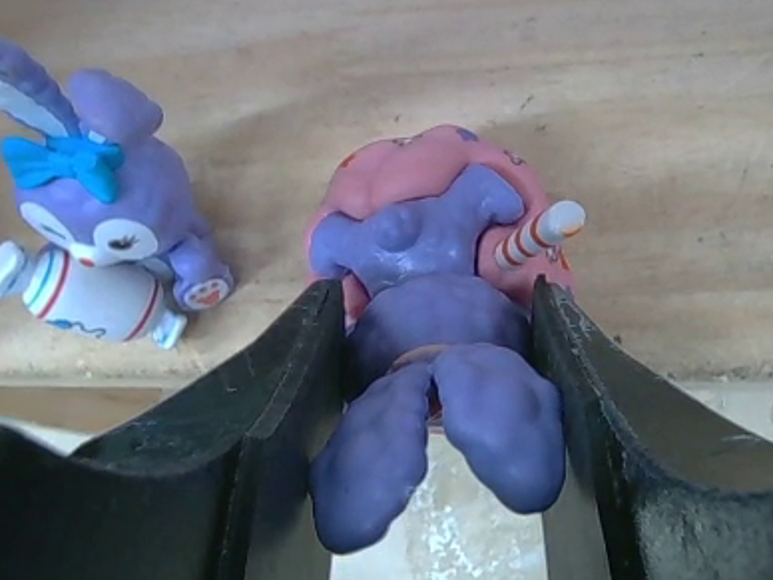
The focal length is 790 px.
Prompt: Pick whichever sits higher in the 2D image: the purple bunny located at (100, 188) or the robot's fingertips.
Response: the purple bunny located at (100, 188)

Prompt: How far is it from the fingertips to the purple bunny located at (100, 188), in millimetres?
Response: 70 millimetres

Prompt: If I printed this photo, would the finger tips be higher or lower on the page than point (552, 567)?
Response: higher

